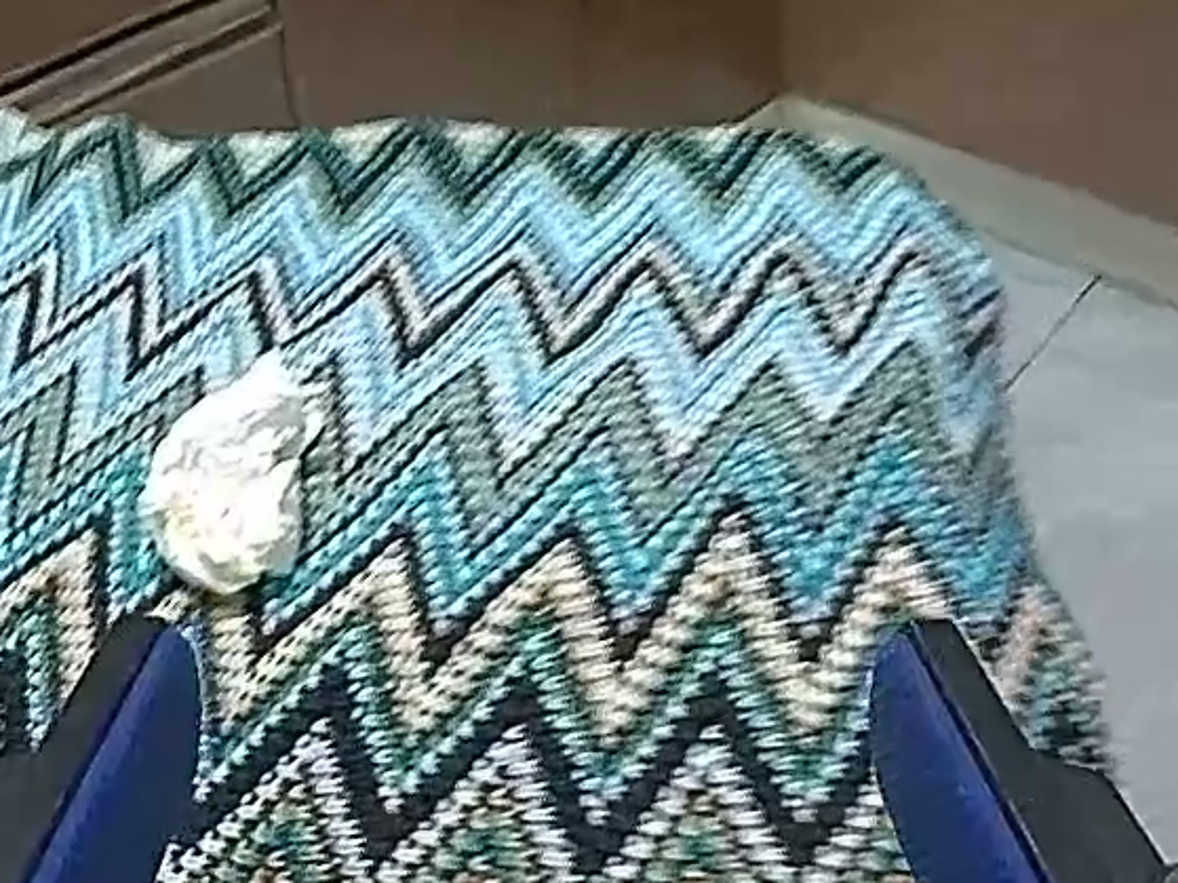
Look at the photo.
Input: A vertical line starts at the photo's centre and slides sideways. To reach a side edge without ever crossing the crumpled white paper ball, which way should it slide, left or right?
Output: right
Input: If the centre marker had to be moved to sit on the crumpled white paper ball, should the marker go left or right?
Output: left
